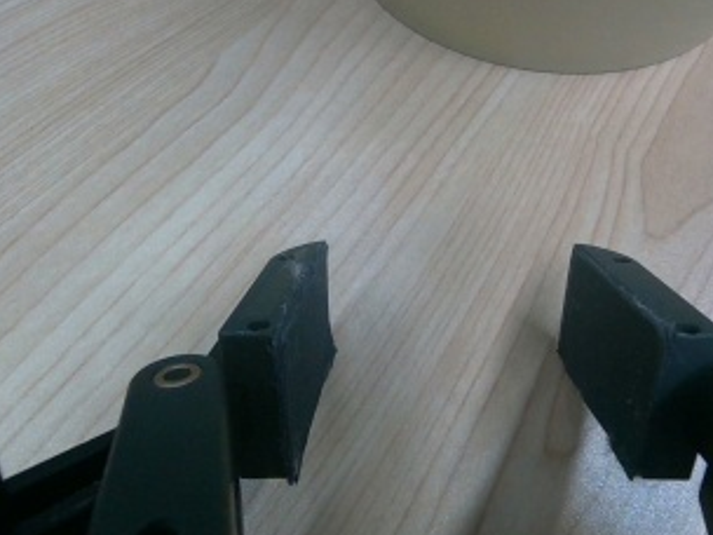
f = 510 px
Q1. which is deeper the spot at (348, 383) or the spot at (613, 395)
A1. The spot at (348, 383)

Q2. Tell me: the spot at (263, 280) or the spot at (603, 106), which is nearer the camera?
A2. The spot at (263, 280)

Q3. Which is the closer of the two, the spot at (599, 261) or the spot at (106, 299)?
A3. The spot at (599, 261)

Q4. Distance of the spot at (102, 444) from the lens? In cm, please. No need to be exact. Say it as you would aloud.
A4. Seven centimetres

Q5. Estimate how far the spot at (613, 395) lies from the spot at (348, 383) in the physical scene. In cm, please. No need to be exact. Say it as you would aloud.
A5. Five centimetres

Q6. how far is it the spot at (102, 444) to the spot at (263, 280)
In cm, please. No need to be exact. Say it as you would aloud.
A6. Three centimetres

